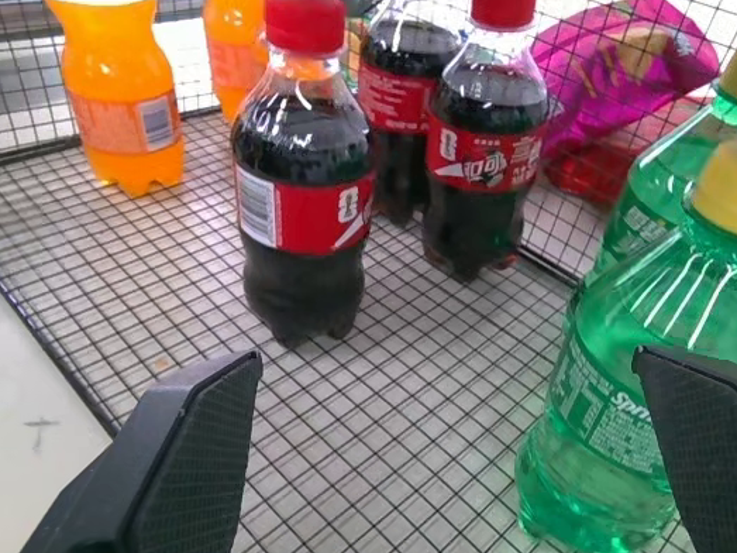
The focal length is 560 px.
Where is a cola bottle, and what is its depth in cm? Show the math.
Pixel: (305, 168)
Edges: (236, 176), (372, 164)
Apparent size = sqrt((372 - 236)^2 + (176 - 164)^2) = 137 px
Real size: about 5.8 cm
Distance from the camera = focal length * real size / apparent size = 560 * 5.8 / 137 = 23.7 cm
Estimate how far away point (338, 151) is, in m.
0.227
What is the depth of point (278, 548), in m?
0.217
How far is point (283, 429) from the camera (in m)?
0.258
